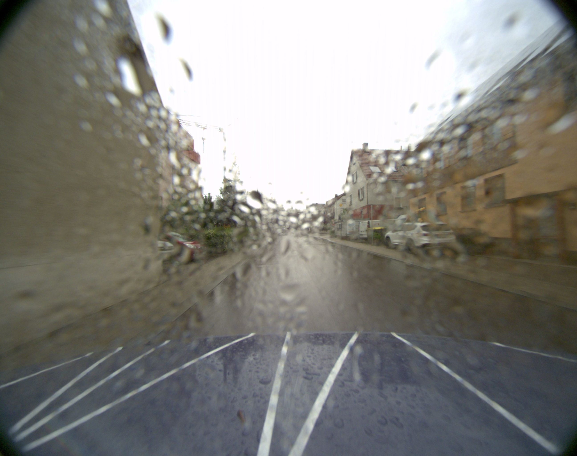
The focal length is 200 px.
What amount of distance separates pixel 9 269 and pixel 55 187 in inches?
51.0

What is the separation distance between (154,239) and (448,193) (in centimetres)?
1473

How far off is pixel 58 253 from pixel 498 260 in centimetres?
1362

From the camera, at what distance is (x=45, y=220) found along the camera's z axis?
3.04 metres

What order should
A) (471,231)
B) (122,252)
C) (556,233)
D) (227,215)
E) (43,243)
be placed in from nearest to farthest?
(43,243)
(122,252)
(556,233)
(471,231)
(227,215)

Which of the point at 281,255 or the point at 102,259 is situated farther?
the point at 281,255

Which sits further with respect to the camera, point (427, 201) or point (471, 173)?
point (427, 201)

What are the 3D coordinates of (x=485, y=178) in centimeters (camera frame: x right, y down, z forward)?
(922, -245, 954)

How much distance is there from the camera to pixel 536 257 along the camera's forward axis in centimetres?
771

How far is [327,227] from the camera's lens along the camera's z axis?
150 feet

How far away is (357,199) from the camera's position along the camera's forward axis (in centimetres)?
2766

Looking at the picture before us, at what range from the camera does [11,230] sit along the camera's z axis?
8.74 feet

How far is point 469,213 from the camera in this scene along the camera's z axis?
10432 mm

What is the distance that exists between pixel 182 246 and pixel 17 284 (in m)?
6.88

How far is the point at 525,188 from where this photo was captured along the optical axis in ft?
25.7

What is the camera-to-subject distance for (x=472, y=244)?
948 centimetres

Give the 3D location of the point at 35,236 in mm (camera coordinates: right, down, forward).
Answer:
(-3664, 83, 2922)

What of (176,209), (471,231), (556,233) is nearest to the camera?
(556,233)

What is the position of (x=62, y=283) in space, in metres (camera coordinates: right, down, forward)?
(-3.62, 0.84, 3.23)

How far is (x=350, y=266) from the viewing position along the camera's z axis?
8.66 m

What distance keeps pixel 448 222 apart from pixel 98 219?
15344 mm

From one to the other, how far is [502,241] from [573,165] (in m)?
3.43

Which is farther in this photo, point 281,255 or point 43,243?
point 281,255
